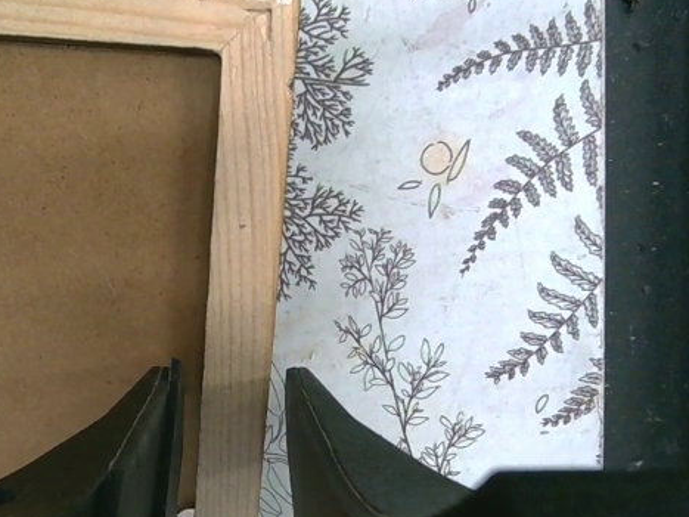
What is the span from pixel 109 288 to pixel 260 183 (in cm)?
4.3

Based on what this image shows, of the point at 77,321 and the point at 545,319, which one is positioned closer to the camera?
the point at 77,321

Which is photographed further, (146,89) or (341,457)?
(146,89)

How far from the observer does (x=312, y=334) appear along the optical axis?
15.8 centimetres

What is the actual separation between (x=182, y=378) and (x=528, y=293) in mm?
86

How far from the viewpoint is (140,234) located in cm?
13.7

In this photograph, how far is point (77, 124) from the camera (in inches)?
5.15

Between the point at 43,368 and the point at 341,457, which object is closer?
the point at 341,457

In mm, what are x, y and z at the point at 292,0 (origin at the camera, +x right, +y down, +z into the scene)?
(-10, -49, 124)

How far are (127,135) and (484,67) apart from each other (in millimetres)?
81

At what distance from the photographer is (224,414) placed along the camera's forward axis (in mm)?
137

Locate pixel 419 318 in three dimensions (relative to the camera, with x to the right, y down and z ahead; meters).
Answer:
(0.018, 0.015, 0.160)

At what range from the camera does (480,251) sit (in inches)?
6.24

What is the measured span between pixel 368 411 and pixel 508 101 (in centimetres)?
8.1

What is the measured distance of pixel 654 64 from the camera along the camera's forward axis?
163mm

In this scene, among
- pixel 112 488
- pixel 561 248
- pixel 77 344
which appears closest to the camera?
pixel 112 488

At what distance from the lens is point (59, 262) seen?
0.446 ft

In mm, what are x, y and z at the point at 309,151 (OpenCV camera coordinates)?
(-9, -25, 149)

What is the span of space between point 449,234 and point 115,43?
0.086m

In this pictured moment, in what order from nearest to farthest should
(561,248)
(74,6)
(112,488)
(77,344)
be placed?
(112,488) → (74,6) → (77,344) → (561,248)

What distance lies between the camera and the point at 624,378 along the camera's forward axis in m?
0.181

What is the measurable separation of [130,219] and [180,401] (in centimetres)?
4.2

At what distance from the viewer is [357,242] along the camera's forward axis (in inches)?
6.10
